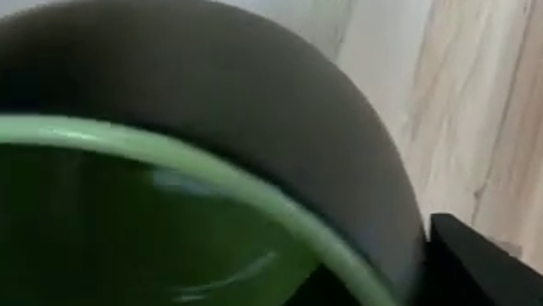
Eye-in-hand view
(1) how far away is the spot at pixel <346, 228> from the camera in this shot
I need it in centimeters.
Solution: 6.3 centimeters
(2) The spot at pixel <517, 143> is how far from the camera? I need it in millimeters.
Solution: 330 millimeters
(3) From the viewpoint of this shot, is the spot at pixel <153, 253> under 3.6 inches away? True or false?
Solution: False
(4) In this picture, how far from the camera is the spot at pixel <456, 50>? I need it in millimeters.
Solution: 309 millimeters
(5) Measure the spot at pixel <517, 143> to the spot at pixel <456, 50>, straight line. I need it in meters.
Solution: 0.071 meters
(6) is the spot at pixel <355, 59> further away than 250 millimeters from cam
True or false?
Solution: True
